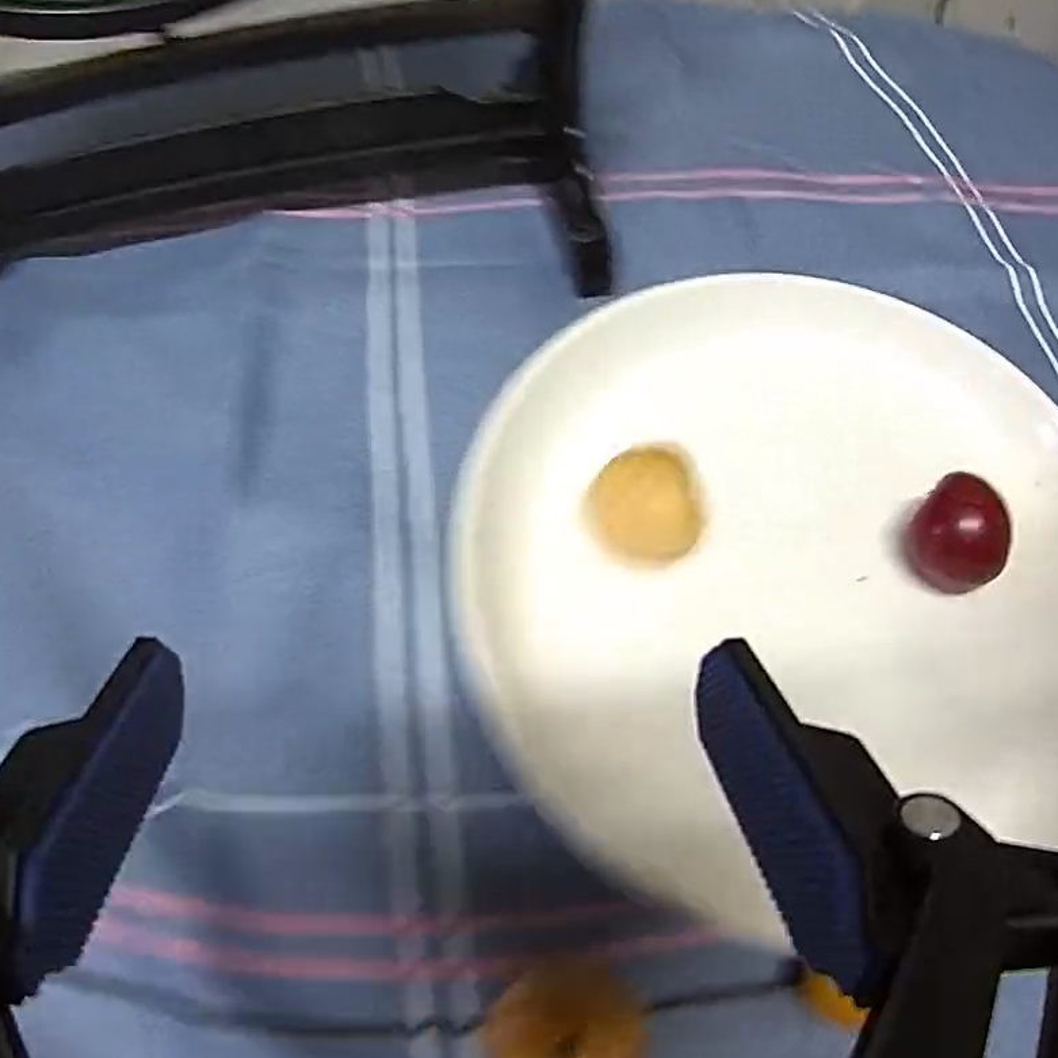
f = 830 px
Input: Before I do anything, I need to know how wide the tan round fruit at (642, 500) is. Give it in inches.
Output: Around 1.5 in across.
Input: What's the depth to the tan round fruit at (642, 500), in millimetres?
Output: I'd say 263 mm.
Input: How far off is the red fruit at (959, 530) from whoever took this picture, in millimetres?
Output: About 242 mm from the camera.
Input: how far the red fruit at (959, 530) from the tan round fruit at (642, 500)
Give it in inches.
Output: I get 4.5 in.
